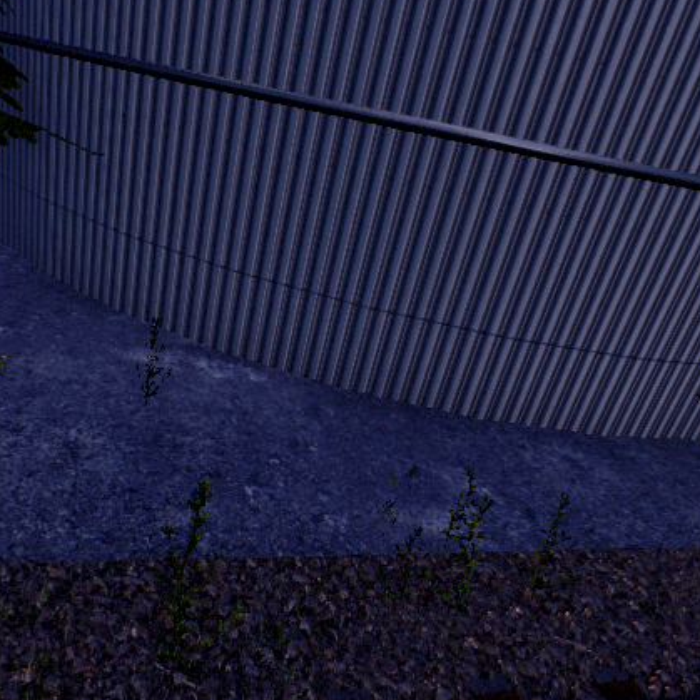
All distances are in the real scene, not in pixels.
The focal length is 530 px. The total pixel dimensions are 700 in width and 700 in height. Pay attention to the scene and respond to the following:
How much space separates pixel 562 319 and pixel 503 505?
6.55 ft

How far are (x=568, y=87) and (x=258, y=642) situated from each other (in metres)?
4.77

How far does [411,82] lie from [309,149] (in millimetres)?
1085

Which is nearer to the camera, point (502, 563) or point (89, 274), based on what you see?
point (502, 563)

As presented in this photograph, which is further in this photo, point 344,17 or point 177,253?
point 177,253

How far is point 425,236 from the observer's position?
5190 mm

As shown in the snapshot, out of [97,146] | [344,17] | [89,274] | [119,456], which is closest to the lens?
[119,456]

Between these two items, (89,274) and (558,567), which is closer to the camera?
(558,567)

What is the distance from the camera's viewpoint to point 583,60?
14.9 ft

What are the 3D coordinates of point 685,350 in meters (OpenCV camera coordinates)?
(3.53, -0.05, 6.17)

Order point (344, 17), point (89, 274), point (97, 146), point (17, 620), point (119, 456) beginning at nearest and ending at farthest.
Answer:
point (17, 620)
point (119, 456)
point (344, 17)
point (97, 146)
point (89, 274)

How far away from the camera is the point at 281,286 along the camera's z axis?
5552mm

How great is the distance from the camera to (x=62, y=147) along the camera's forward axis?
5.87m

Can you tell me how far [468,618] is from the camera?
11.6 ft

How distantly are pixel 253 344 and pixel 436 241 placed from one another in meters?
2.26

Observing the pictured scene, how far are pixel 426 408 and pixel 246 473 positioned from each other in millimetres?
2374

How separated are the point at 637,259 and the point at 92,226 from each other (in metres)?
5.91

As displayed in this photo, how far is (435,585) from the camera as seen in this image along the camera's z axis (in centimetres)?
338

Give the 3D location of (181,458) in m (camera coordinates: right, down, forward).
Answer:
(-1.37, 0.85, 4.26)

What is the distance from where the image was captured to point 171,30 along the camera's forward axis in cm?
482

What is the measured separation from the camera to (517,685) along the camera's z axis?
3.18 metres

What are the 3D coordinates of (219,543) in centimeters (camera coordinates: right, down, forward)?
(-89, 128, 365)

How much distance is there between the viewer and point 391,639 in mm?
3233
